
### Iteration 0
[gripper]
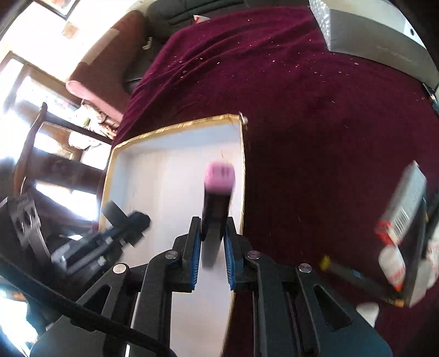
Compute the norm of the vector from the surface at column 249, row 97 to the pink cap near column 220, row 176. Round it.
Around 7 in
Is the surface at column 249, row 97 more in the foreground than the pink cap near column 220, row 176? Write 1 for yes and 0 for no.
0

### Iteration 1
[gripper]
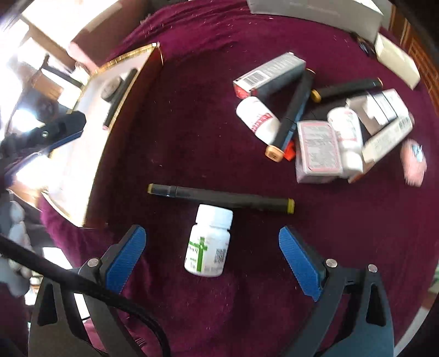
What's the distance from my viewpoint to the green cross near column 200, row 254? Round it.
Around 5 in

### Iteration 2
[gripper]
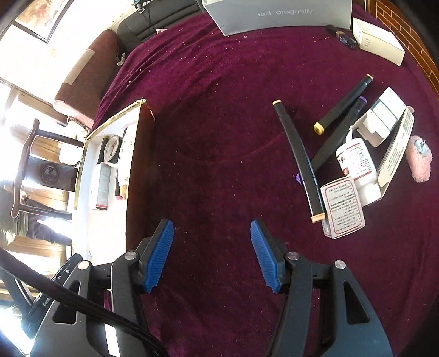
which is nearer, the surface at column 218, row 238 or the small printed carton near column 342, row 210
The small printed carton near column 342, row 210
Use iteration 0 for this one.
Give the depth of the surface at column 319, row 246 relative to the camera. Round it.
Around 5 in
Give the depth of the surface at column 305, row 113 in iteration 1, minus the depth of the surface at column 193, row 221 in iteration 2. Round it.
-2 in

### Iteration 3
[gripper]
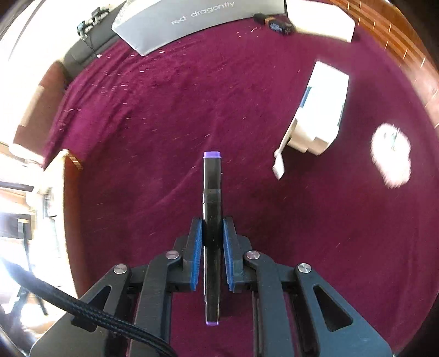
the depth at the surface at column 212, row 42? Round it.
Around 8 in
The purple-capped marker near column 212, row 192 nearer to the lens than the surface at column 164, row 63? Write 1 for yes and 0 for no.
1
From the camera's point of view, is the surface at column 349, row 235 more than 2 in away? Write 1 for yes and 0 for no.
1
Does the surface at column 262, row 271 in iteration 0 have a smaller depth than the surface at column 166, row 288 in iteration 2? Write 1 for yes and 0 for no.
1
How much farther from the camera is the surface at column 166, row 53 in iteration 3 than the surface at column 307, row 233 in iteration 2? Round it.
3 in
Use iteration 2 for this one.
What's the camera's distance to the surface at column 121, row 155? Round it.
Around 10 in
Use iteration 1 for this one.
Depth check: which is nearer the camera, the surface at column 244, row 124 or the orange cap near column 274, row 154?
The orange cap near column 274, row 154
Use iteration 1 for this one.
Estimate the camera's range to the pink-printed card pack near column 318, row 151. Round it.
Around 4 in
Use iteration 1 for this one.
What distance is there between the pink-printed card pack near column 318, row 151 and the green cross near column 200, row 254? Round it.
Around 5 in
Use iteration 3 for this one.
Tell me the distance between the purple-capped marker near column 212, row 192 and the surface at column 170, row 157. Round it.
Around 3 in
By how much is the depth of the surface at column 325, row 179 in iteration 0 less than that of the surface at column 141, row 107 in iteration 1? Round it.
3 in
